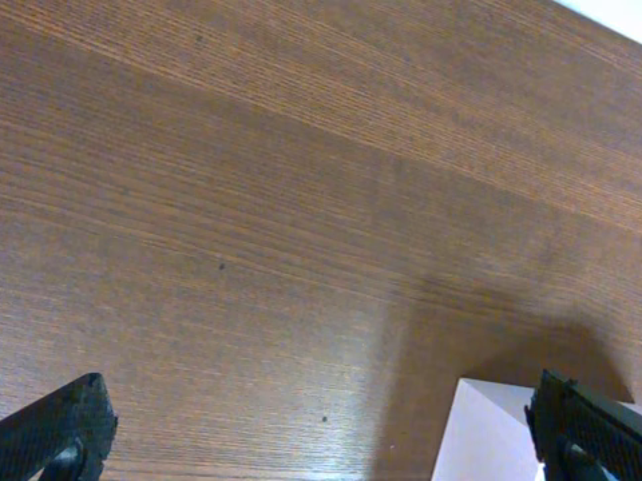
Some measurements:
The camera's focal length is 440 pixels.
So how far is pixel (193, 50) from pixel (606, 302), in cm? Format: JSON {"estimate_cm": 38.2}
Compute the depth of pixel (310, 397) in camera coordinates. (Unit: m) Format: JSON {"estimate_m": 0.312}
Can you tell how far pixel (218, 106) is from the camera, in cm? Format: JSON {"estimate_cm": 27.8}
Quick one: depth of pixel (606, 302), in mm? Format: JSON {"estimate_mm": 369}
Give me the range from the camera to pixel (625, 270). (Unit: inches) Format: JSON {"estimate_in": 14.6}
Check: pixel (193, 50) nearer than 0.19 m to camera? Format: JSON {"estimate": false}
